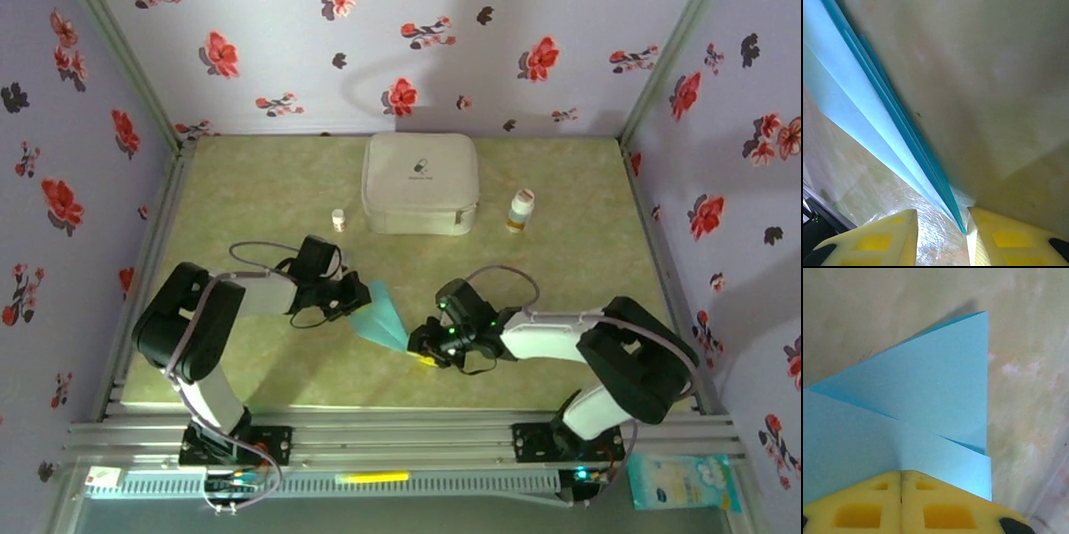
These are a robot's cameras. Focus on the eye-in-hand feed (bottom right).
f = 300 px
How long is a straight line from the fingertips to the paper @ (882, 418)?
About 0.025 meters straight-line.

